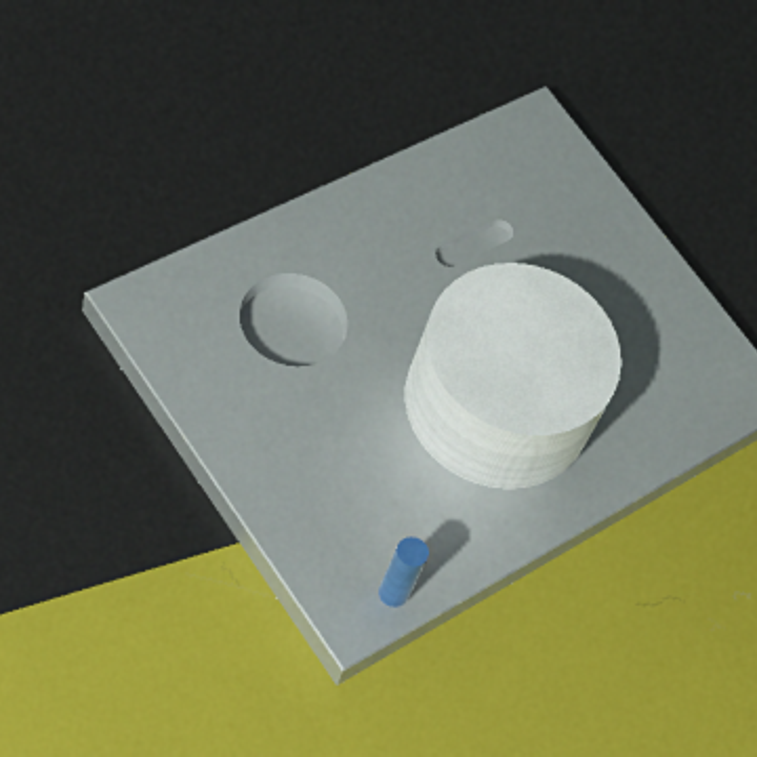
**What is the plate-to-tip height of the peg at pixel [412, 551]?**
1 inch

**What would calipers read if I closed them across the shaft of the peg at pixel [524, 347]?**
2 inches

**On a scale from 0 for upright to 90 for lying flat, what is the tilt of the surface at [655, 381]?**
90°

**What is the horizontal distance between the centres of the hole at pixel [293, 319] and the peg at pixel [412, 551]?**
3 inches

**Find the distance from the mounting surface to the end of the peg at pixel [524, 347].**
1 inch

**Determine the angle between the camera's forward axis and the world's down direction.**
32°

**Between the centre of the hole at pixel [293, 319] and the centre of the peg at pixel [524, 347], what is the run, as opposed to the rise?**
2 inches

